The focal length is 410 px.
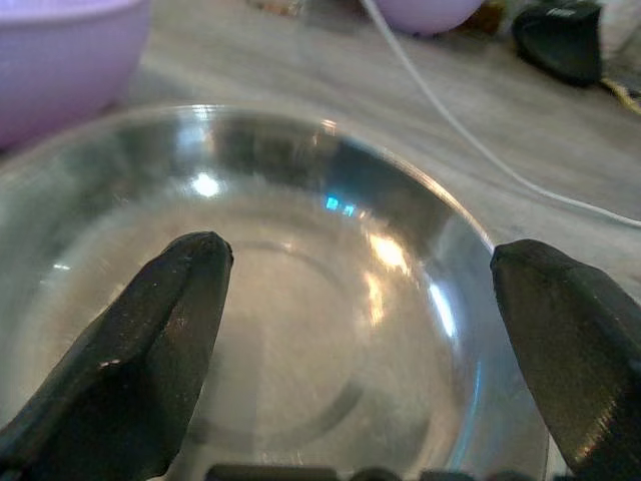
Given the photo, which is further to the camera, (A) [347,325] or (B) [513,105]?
(B) [513,105]

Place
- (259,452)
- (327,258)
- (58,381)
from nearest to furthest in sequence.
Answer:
(58,381) → (259,452) → (327,258)

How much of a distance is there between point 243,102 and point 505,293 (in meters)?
0.18

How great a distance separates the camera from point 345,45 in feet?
1.12

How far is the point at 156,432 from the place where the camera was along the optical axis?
0.214 feet

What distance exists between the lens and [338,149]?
0.17m

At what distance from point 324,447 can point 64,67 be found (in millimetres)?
153

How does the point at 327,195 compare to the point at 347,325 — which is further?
the point at 327,195

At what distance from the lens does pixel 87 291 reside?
0.419 feet

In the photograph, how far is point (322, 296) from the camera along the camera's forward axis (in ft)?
0.49

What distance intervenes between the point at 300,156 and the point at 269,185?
0.02 meters

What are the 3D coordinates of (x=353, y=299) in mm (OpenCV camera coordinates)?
(13, 24, 150)

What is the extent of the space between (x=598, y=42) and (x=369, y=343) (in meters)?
0.50

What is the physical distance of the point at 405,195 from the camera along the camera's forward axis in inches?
6.75

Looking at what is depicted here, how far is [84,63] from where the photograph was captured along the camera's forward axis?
0.15m

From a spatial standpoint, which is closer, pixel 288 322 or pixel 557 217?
pixel 288 322

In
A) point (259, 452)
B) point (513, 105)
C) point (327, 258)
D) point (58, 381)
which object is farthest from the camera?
point (513, 105)

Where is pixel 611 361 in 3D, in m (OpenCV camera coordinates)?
(0.045, 0.019, 0.061)

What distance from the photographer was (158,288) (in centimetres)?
7.0

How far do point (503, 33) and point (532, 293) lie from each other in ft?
1.61

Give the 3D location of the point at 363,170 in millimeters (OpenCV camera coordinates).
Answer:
(19, -27, 173)

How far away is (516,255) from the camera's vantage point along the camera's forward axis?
90 mm

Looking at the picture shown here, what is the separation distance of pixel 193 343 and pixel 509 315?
2.72 inches
